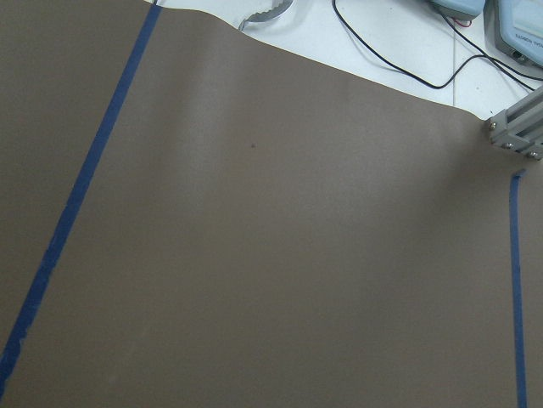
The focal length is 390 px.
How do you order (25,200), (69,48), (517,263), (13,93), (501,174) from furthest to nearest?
(501,174)
(517,263)
(69,48)
(13,93)
(25,200)

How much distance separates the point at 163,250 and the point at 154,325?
5.4 centimetres

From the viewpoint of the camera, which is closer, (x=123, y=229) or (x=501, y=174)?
(x=123, y=229)

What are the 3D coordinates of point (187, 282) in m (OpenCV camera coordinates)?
(-0.063, 0.057, 0.296)

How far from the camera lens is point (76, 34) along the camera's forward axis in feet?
1.12

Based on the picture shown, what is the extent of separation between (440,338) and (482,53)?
0.51m

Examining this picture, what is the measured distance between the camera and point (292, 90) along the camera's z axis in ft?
1.25

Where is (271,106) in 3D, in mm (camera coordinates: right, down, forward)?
(0, -93, 370)

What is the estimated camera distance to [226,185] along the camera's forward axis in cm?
33.1

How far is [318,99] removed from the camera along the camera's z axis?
1.271 feet

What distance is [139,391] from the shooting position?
26.3cm

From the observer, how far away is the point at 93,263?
0.28m

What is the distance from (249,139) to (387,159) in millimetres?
138

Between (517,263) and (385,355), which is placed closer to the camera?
(385,355)

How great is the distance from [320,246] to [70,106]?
0.23 meters

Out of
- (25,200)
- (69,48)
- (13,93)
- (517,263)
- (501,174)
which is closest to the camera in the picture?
(25,200)

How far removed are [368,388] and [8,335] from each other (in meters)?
0.26

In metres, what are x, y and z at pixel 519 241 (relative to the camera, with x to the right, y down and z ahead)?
(0.247, 0.035, 0.393)

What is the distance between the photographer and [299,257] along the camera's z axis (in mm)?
326

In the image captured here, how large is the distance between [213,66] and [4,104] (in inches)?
6.79

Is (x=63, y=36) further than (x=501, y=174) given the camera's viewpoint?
No

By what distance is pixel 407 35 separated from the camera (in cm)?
60.7

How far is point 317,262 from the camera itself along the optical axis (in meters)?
0.33
